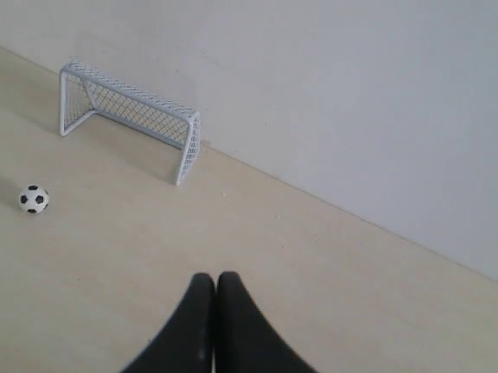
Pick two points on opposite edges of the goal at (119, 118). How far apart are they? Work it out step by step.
Real size ≈ 22.2 cm
Endpoints: (60, 93), (198, 152)
Size in the image = √((198 − 60)² + (152 − 93)²) = 150 px
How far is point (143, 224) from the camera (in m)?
0.588
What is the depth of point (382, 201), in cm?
67.3
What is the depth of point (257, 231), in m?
0.633
